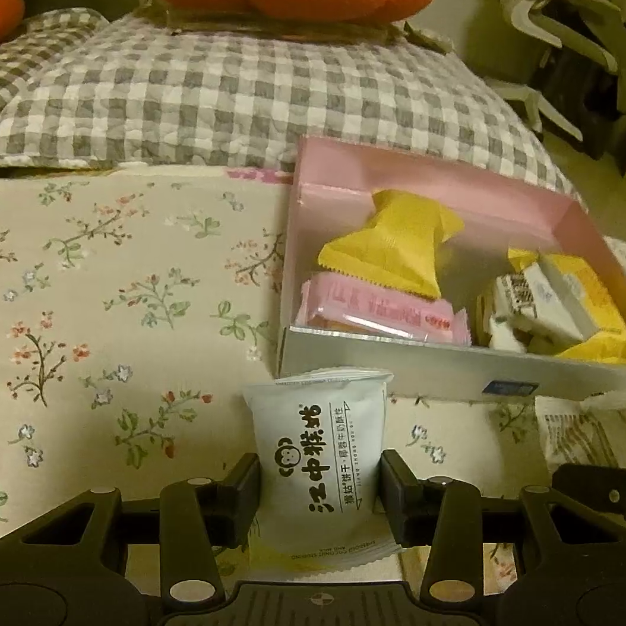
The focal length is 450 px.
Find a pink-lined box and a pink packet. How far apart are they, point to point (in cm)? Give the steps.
Pink-lined box: at (337, 176), depth ≈ 33.1 cm
Pink packet: at (337, 302), depth ≈ 22.2 cm
Difference across the image ≈ 11.5 cm
Depth difference = 33.1 − 22.2 = 10.9 cm
Distance = √(difference across the image² + depth difference²) = √(11.5² + 10.9²) = 15.8 cm
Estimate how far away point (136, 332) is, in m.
0.225
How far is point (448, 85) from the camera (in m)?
0.377
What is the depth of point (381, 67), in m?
0.360
